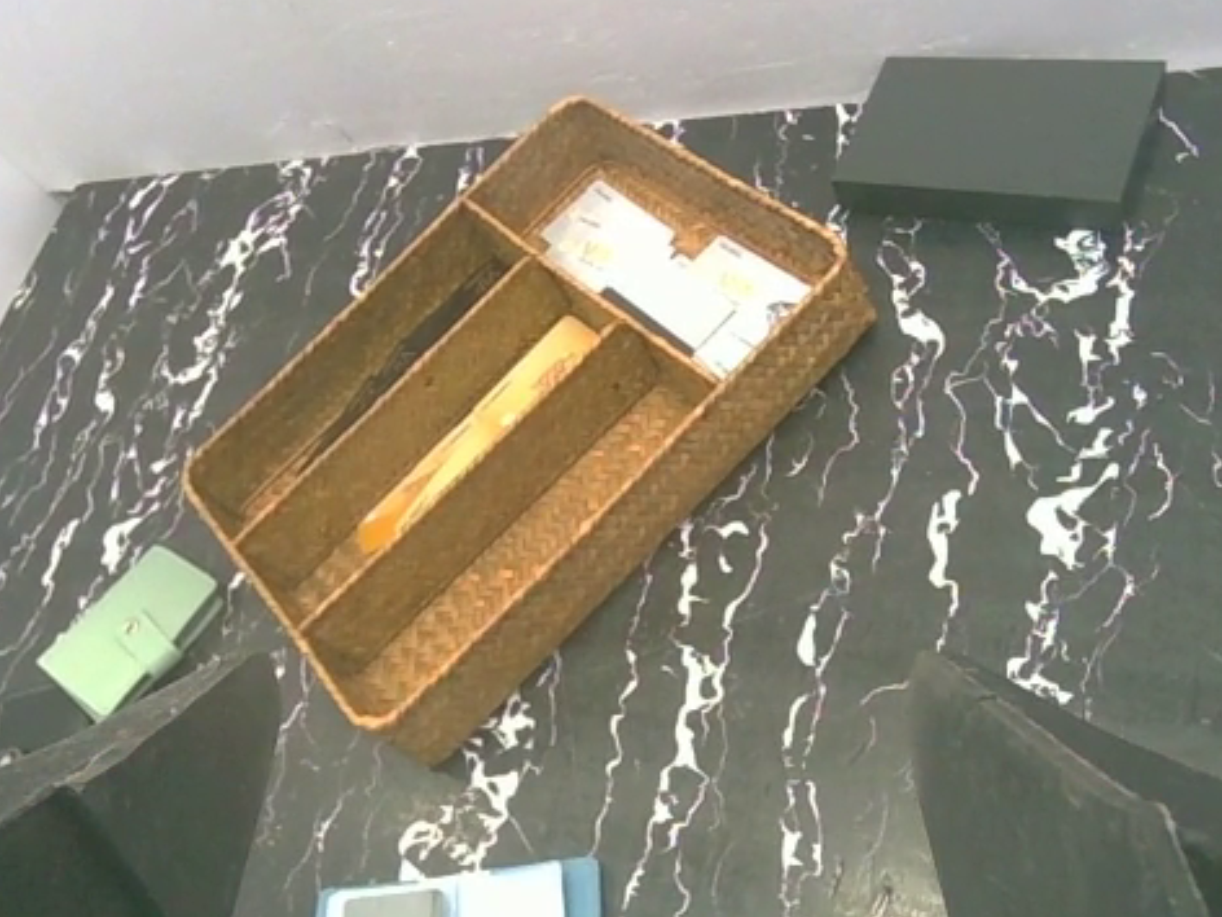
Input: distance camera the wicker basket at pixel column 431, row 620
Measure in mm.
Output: 643 millimeters
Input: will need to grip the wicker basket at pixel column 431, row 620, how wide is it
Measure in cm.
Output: 35.6 centimeters
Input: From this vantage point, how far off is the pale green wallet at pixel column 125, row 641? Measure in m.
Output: 0.689 meters
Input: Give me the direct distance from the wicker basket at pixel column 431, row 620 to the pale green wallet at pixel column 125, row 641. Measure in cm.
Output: 20.2 centimeters
